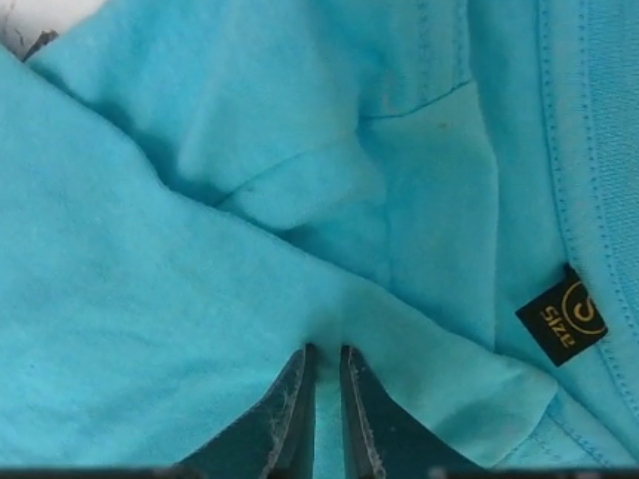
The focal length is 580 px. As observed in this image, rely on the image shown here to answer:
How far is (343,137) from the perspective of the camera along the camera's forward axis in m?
0.133

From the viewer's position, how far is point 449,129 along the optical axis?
13.2 centimetres

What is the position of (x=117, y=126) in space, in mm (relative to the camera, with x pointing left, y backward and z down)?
(50, -149, -28)

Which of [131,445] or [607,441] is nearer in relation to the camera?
[607,441]

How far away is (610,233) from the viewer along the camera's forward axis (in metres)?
0.130

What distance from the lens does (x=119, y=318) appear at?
0.155 meters

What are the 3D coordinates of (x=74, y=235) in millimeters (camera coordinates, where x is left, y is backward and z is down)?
(64, -153, -1)

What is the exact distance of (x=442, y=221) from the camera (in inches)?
5.34

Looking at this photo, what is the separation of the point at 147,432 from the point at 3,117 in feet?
0.305

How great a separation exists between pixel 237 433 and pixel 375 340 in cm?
5.7

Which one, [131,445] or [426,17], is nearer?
[426,17]

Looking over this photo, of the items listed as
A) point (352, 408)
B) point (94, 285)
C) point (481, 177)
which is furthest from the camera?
point (94, 285)

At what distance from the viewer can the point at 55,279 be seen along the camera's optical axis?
156 millimetres

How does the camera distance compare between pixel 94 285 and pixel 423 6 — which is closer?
pixel 423 6

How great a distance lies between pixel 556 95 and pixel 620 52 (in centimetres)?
1.5

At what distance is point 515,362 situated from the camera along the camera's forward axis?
0.449 ft

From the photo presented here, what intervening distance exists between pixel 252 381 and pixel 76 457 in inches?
2.53

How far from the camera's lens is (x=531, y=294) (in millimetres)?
136

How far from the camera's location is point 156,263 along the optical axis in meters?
0.148

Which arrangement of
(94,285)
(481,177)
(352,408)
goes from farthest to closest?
1. (94,285)
2. (481,177)
3. (352,408)

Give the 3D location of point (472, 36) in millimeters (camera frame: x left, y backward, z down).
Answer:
(-34, -129, -44)

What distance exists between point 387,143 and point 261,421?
71 mm

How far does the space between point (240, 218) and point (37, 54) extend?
2.59 inches
